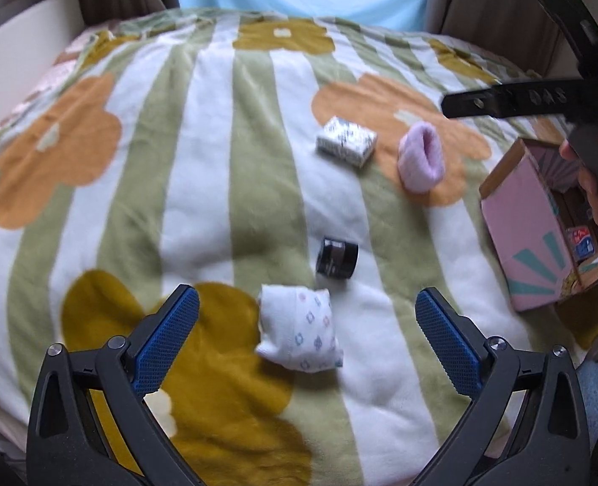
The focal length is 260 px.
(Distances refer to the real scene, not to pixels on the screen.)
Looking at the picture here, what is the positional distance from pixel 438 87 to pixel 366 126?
1.099 feet

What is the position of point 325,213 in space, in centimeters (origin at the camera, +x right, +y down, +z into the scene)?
(2.7, -3.0, 25.7)

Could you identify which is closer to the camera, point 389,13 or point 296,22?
point 296,22

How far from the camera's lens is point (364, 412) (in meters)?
0.176

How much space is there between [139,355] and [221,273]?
0.166m

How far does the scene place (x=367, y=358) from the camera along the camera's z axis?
0.200m

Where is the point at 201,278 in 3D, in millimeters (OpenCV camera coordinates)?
(-89, 34, 227)

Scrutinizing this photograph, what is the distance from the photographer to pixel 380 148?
30.0cm

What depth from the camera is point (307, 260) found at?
241 mm

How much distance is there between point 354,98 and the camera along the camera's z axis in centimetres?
35.0

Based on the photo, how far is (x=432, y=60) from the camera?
1.691 ft

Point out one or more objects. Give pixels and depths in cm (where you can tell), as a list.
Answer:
- cardboard box (532,227)
- small black jar (337,257): 22.1 cm
- flowered blanket (207,167): 26.3 cm

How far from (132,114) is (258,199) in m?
0.236

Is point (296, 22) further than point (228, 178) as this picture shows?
Yes

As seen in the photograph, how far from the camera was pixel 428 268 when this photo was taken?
249 mm

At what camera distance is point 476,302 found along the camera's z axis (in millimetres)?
221

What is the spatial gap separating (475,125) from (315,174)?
0.336 meters
